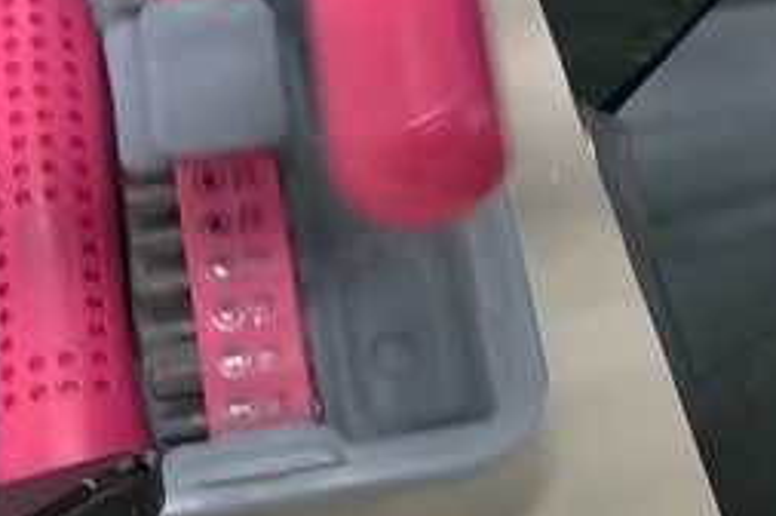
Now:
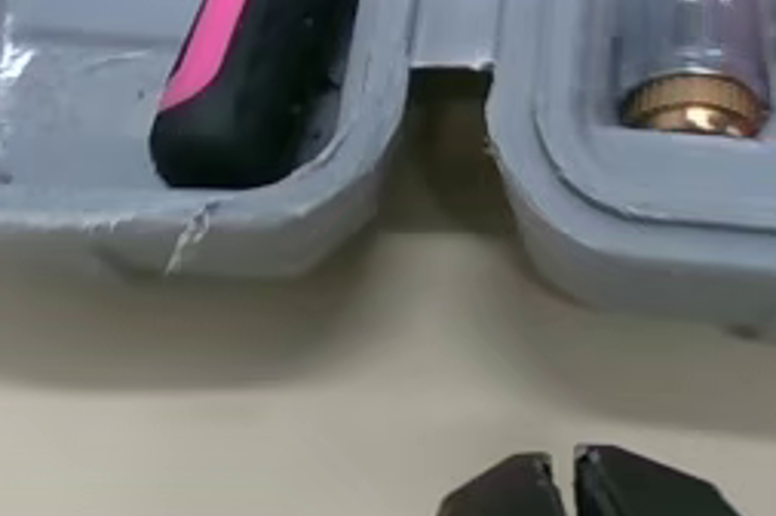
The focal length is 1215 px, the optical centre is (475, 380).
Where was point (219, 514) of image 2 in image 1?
out of view
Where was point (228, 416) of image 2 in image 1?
out of view
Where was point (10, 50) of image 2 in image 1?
out of view
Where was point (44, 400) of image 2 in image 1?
out of view
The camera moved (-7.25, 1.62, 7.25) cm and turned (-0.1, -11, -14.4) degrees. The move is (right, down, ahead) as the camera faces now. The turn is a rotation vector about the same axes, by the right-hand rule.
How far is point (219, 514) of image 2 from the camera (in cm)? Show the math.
Match in image 1: out of view, so can't triangulate
Estimated depth ≈ 11.1 cm
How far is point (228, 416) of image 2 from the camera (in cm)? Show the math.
Match in image 1: out of view, so can't triangulate
Estimated depth ≈ 11.3 cm
